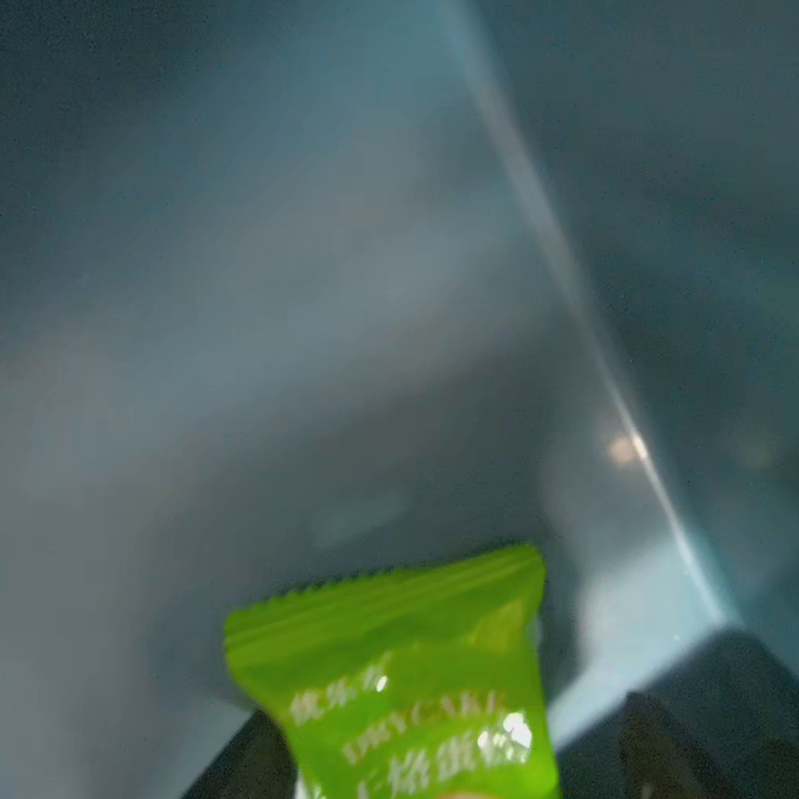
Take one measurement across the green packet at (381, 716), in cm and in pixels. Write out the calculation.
Real size ≈ 4.2 cm
Endpoints: (281, 728), (543, 699)
Size in pixels = √((543 - 281)² + (728 - 699)²) = 264 px
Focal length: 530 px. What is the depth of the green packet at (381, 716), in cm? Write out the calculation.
Distance = focal length · real size / size in pixels = 530 · 4.2 / 264 = 8.4 cm
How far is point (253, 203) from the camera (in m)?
0.086
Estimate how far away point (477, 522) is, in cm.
10.1
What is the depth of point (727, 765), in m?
0.118
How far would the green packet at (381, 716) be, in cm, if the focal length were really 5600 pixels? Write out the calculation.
Distance = focal length · real size / size in pixels = 5600 · 4.2 / 264 = 89.1 cm
